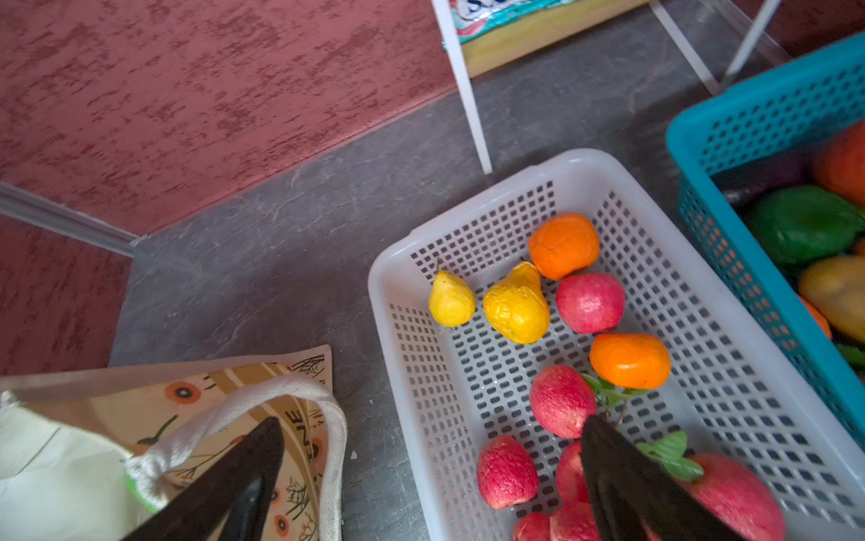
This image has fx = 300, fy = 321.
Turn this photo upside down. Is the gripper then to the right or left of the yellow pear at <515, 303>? right
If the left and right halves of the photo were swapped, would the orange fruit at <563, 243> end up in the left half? yes
